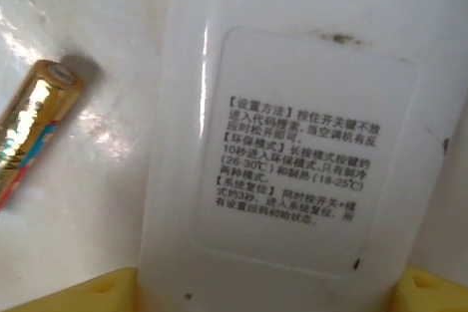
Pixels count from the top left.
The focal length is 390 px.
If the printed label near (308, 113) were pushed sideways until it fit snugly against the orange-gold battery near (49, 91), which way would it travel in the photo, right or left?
Left
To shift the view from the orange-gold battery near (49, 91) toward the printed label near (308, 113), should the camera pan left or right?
Right
